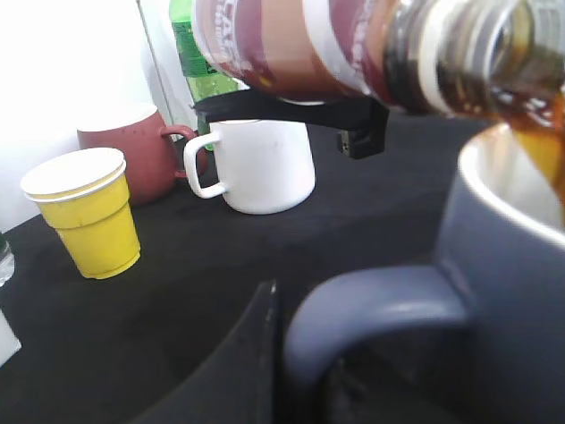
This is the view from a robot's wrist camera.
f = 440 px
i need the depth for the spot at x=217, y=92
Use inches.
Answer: 19.4 inches
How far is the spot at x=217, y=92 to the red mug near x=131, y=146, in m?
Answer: 0.131 meters
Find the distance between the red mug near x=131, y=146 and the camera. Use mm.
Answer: 408 millimeters
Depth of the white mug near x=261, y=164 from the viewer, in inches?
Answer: 13.9 inches
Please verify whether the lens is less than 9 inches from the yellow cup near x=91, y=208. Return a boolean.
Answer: False
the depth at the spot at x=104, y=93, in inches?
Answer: 19.9 inches
